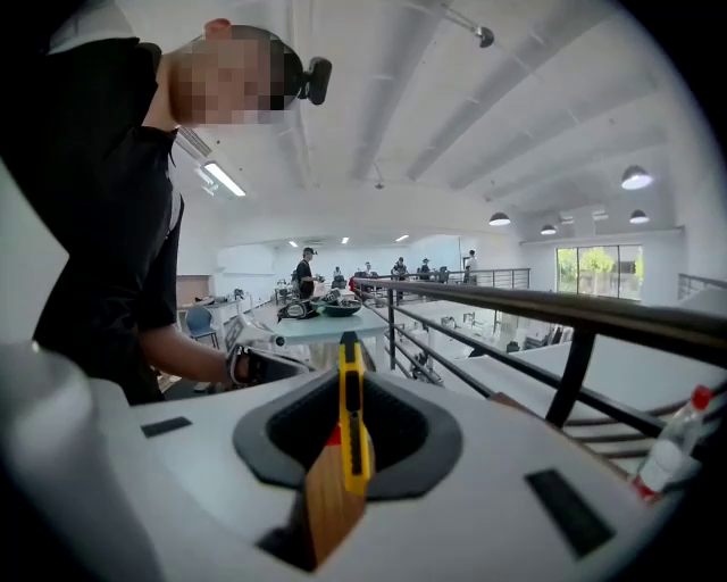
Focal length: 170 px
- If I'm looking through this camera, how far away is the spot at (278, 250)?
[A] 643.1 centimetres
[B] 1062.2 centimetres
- [A]
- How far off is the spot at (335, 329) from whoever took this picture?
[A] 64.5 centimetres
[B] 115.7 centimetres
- [B]
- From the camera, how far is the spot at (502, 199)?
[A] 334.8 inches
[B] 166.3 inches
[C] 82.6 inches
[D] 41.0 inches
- [B]
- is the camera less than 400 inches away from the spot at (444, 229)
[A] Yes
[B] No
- [A]
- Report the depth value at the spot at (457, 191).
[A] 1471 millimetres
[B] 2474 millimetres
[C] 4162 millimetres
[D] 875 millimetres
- [C]
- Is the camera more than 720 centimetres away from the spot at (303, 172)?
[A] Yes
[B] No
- [B]
